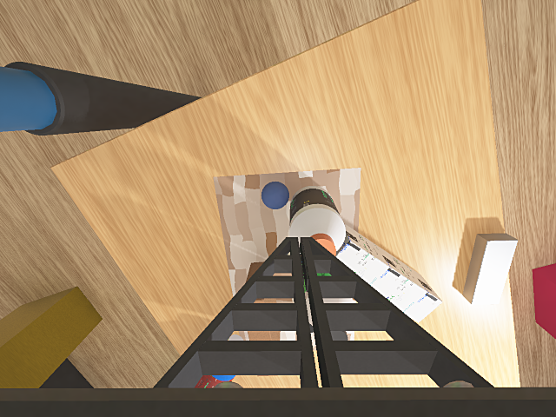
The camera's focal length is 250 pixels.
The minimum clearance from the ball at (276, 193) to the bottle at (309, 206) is 6 mm.
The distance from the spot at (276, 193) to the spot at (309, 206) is 63 mm.
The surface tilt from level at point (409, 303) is 0°.
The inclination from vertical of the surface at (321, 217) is 36°.
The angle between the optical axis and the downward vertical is 21°.
